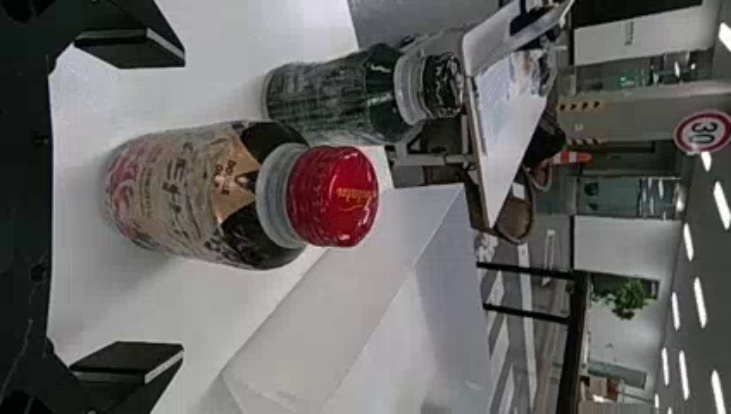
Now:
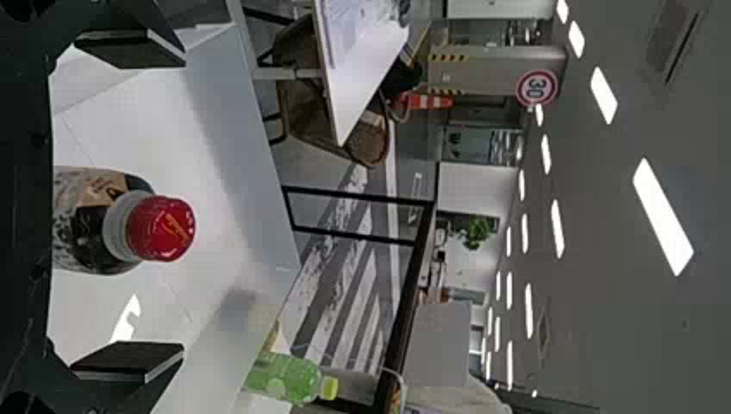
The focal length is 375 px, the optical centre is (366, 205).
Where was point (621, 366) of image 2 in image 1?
out of view
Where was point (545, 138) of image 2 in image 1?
[718, 187]
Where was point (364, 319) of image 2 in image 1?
[497, 395]
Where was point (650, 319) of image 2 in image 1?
out of view
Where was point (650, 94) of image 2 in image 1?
out of view
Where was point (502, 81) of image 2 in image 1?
[651, 126]
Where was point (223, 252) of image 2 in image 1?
[421, 367]
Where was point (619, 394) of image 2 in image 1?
out of view
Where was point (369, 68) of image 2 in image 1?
[514, 144]
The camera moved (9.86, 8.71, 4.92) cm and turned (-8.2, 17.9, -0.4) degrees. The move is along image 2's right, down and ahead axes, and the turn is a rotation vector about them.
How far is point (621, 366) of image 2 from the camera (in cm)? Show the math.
In image 1: out of view, so can't triangulate
Depth by eye ≈ 371.2 cm
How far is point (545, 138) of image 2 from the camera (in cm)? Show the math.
In image 1: (718, 187)
Lens distortion: small
Without the rotation = (718, 187) rotated by (8.2, -17.9, 0.4) degrees = (547, 143)
Disparity in y = 143 - 138 = 5 px, too small to triangulate
Depth by eye ≈ 836.5 cm
